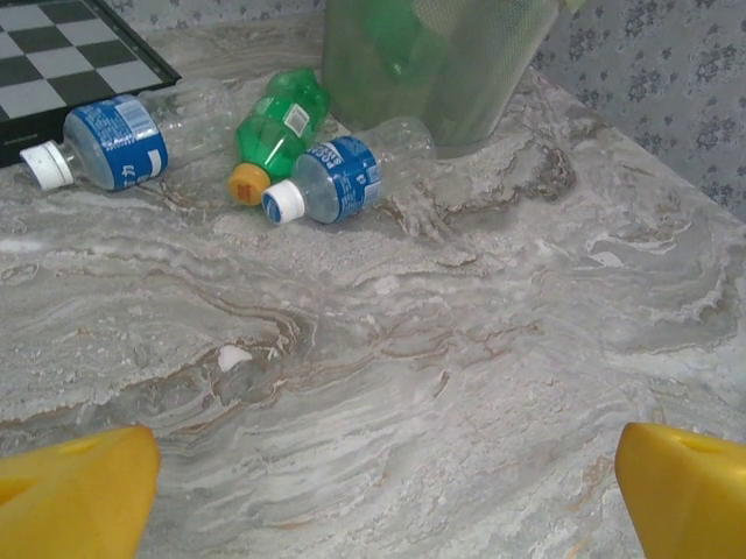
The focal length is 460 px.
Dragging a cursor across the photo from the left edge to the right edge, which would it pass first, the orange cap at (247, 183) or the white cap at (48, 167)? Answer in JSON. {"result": "the white cap"}
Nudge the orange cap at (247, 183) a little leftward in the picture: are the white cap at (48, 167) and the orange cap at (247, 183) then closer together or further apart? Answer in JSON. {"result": "closer together"}
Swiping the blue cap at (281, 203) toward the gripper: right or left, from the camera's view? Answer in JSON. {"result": "right"}
